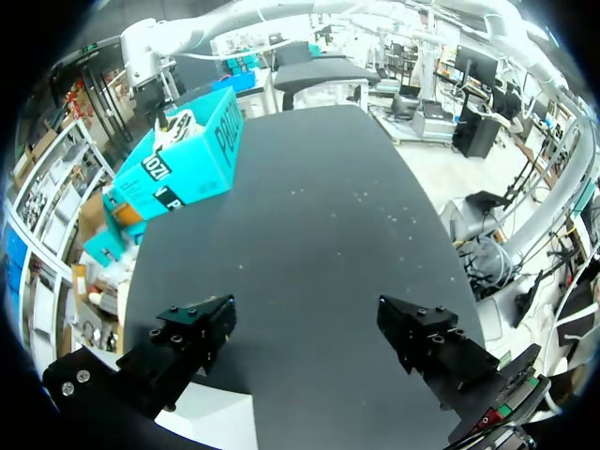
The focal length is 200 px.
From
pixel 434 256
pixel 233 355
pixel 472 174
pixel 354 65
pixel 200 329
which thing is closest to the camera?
pixel 200 329

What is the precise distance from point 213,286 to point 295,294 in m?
0.14

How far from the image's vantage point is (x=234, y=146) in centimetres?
48.2

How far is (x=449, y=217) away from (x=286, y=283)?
1016 mm

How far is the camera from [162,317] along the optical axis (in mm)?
62

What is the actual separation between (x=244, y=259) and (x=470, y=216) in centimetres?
106.7

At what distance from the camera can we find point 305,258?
30.8 centimetres

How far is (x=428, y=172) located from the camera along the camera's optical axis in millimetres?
1412

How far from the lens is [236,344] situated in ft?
0.80

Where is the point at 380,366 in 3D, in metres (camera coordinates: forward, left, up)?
(0.204, -0.098, -0.180)

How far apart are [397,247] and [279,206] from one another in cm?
22.5

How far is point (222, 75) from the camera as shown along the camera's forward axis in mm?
1069

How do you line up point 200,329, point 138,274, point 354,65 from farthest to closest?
point 354,65
point 138,274
point 200,329

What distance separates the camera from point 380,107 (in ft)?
6.56

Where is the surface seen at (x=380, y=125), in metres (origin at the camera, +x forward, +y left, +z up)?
(1.818, -0.800, 1.137)

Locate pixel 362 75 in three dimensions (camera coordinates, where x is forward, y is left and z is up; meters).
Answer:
(0.958, -0.366, 1.007)

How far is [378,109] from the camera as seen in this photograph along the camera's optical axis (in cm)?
196.3

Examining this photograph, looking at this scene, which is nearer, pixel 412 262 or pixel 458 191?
pixel 412 262

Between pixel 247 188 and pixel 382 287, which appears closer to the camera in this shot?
pixel 382 287

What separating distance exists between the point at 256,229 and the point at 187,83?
1.56 metres

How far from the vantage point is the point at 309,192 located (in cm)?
38.5

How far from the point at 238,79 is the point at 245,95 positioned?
16.2 cm

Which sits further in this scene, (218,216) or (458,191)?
(458,191)
